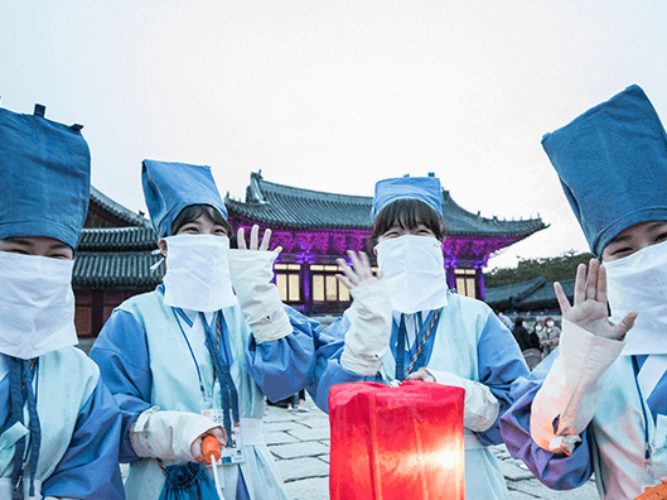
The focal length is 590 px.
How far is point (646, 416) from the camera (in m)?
1.031
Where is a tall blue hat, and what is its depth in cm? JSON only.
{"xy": [619, 168], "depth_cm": 107.2}
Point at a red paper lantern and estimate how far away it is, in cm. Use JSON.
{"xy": [397, 466], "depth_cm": 86.8}
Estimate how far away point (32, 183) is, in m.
1.192
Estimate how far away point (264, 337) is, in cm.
149.8
